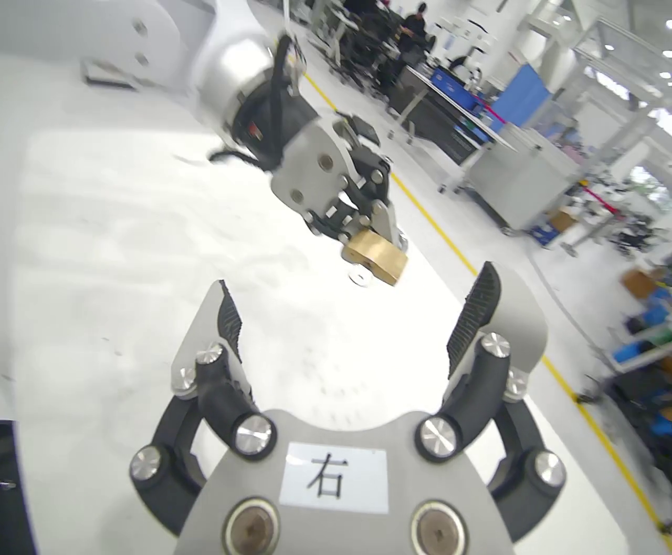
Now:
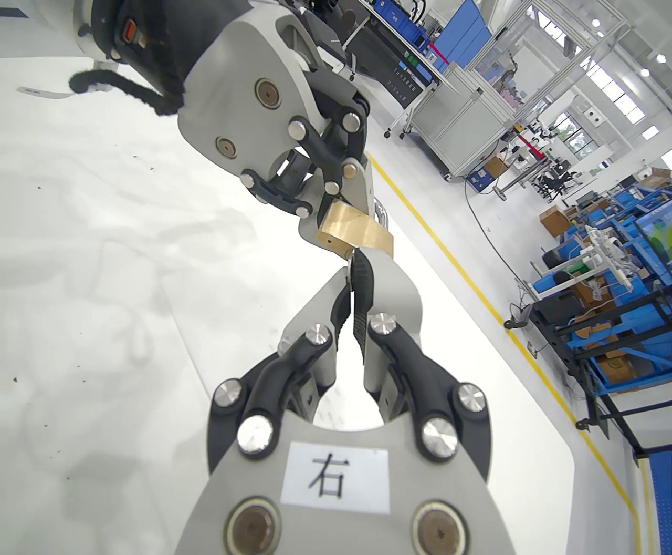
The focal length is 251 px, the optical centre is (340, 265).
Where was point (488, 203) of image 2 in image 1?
[556, 259]
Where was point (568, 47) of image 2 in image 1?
[632, 101]
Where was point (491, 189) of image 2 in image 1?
[558, 245]
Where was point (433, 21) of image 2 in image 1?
[491, 87]
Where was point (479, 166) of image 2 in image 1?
[542, 221]
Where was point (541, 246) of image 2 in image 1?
[620, 310]
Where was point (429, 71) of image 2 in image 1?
[484, 132]
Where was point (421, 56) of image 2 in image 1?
[475, 119]
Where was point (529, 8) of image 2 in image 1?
[587, 69]
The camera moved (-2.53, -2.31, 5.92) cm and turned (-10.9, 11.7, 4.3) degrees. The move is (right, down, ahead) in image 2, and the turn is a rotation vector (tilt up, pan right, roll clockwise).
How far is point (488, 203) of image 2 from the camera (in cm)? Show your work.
Same point in image 1: (556, 259)
Lens distortion: small
With the camera's turn undone = (556, 259) rotated by (10.9, -11.7, -4.3) degrees = (481, 202)
Parallax in x = 481 − 488 = -7 px, too small to triangulate
Estimated depth ≈ 349.0 cm
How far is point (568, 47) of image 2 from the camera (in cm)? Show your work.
Same point in image 1: (632, 101)
Lens distortion: too large to triangulate
Estimated depth ≈ 217.4 cm
